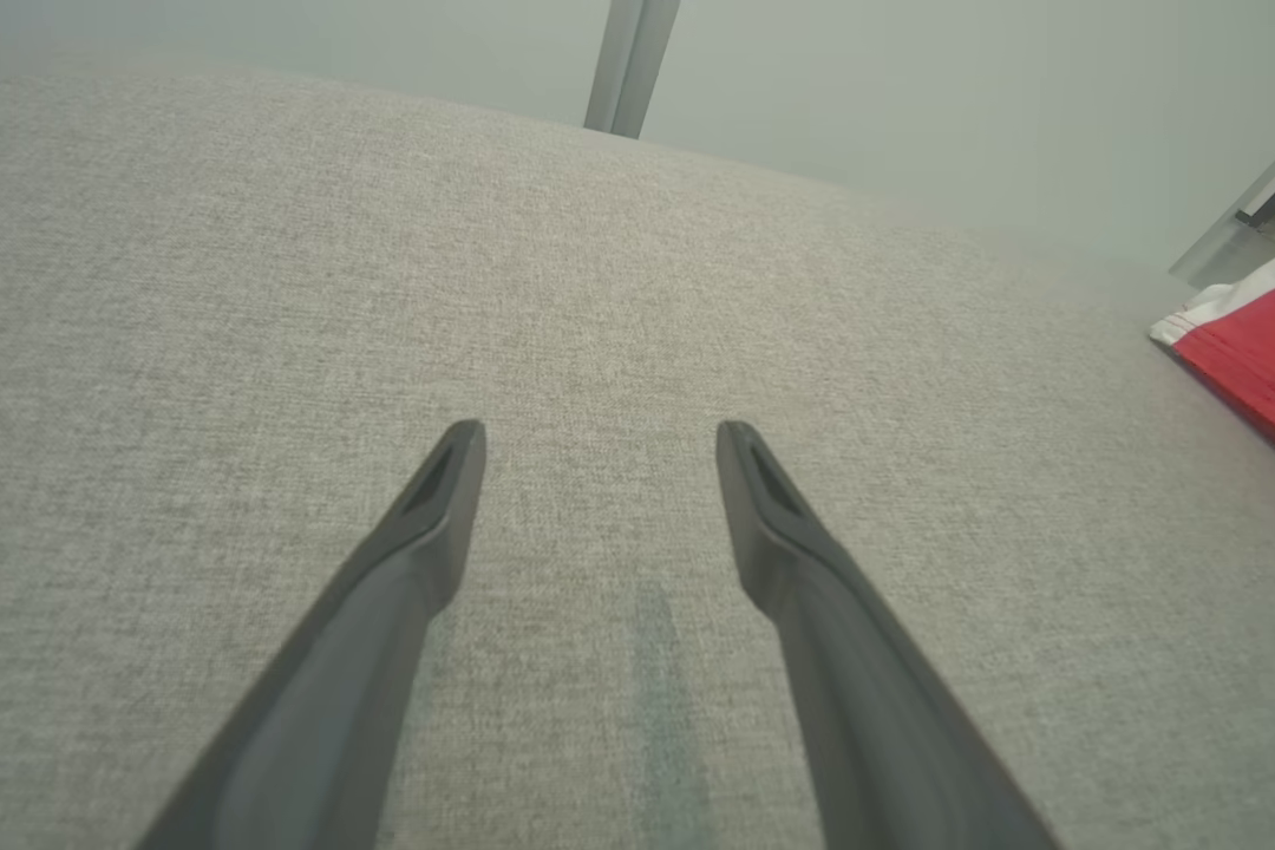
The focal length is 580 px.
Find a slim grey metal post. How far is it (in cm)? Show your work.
Location: (631, 65)
Endpoints: (599, 56), (658, 70)
Apparent size = sqrt((658 - 599)^2 + (70 - 56)^2) = 61 px
True size ≈ 6.8 cm
Depth = focal length * true size / apparent size = 580 * 6.8 / 61 = 64.7 cm
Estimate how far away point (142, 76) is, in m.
0.25
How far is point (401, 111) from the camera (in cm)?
28.4
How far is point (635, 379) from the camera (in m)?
0.18
